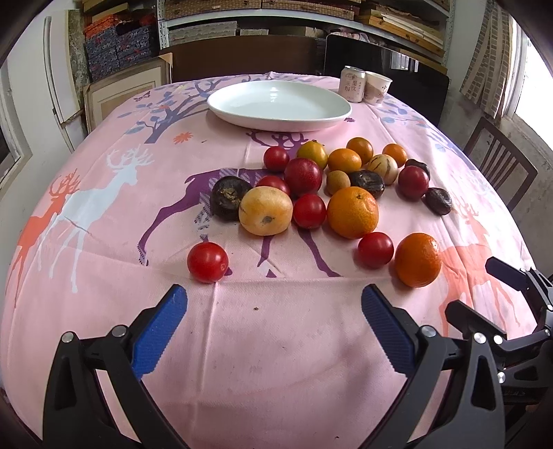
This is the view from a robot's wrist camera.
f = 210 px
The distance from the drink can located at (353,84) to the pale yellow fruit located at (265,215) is four hundred fifty-five millimetres.
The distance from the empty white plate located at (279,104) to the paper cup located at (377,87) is two hundred sixty-nine millimetres.
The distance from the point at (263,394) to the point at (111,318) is one hundred thirty-one millimetres.
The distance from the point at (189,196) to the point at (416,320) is two hundred forty-five millimetres.
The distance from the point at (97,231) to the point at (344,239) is two hundred fifty-four millimetres.
